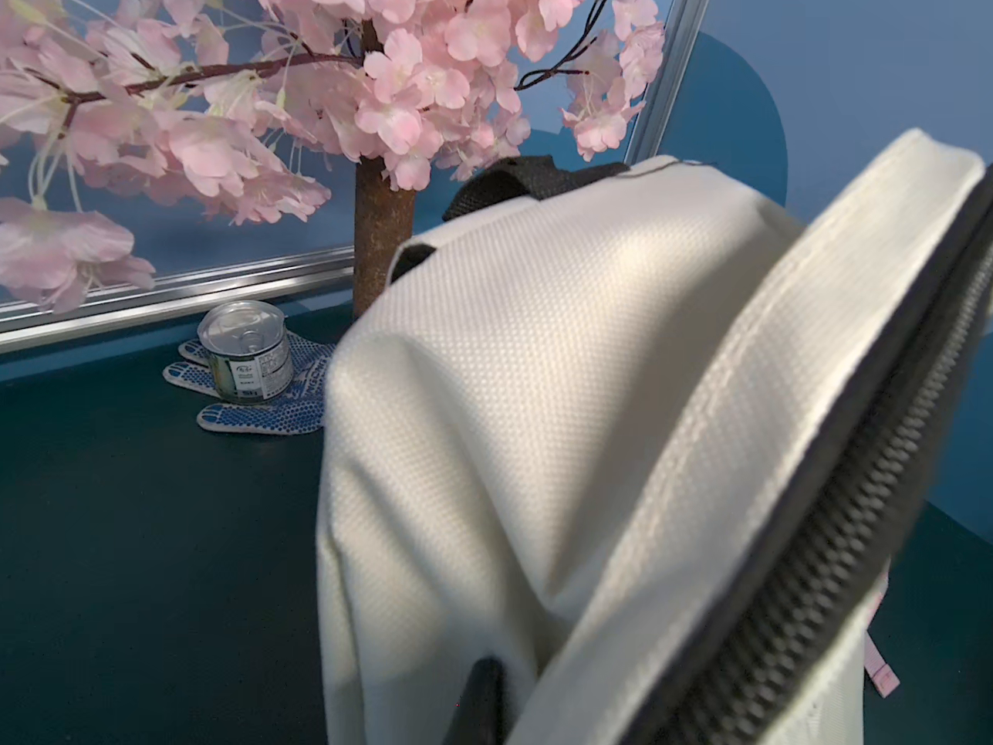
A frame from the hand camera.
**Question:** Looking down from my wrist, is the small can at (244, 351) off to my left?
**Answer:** yes

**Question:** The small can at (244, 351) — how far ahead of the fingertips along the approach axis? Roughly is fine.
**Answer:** That'd be 34 cm.

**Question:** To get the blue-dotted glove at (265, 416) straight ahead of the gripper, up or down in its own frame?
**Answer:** You'd move down.

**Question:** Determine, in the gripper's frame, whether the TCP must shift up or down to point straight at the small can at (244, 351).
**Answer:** The gripper should go down.

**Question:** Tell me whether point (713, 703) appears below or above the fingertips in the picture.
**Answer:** Point (713, 703) appears below the fingertips in the picture.

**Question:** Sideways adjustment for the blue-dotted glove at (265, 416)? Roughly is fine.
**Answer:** Approximately 23 cm to the left.

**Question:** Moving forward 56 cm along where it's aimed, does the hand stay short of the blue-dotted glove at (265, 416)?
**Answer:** no

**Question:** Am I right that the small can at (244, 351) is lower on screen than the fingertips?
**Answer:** No.

